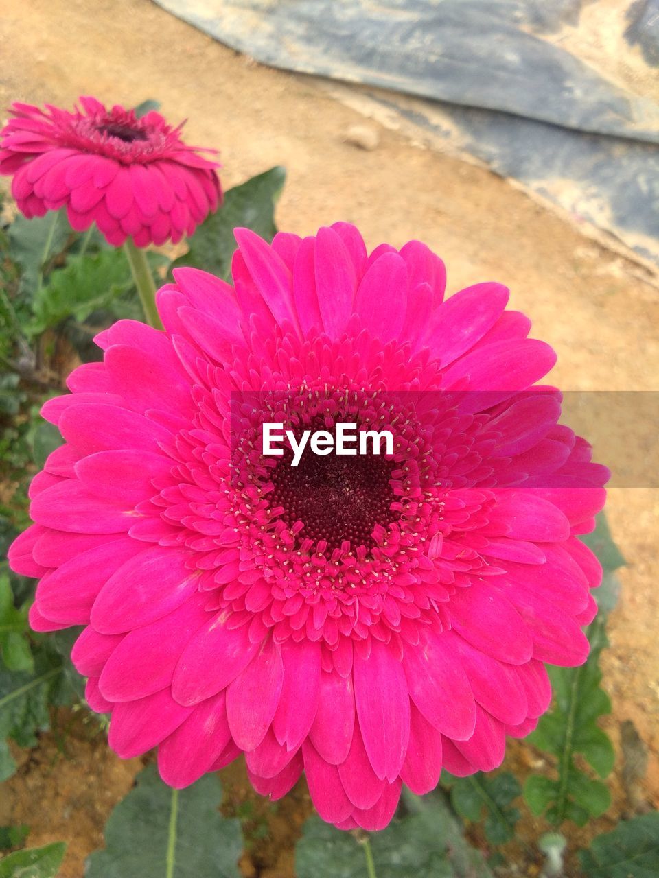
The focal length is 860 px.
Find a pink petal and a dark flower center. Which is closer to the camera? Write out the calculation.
Pink petal: pixel (382, 709), depth ≈ 14.4 cm
Dark flower center: pixel (335, 496), depth ≈ 16.5 cm
Comparison: 14.4 < 16.5
Answer: pink petal
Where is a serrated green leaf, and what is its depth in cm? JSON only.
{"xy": [233, 216], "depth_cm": 27.1}
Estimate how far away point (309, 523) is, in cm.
16.3
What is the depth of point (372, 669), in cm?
14.7
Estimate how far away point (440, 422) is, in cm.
16.1
